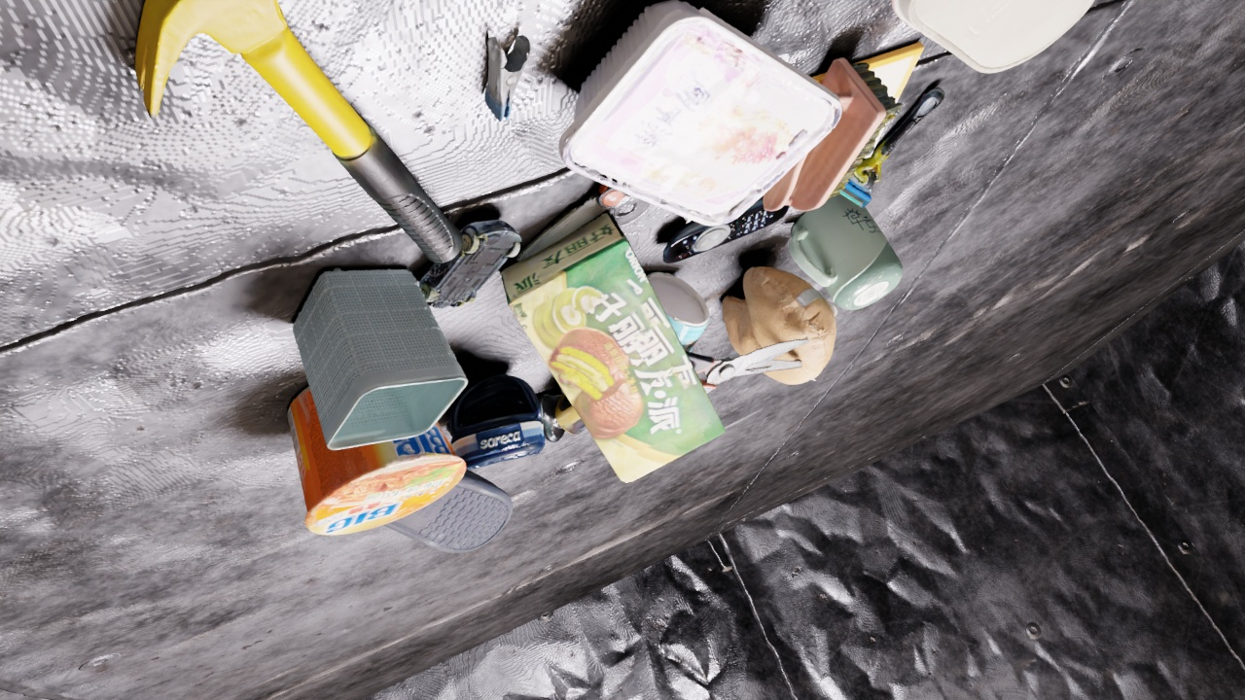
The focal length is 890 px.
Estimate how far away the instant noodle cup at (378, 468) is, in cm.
83.1
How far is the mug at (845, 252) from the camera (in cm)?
95.9
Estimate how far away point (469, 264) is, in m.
0.69
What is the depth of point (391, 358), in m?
0.64
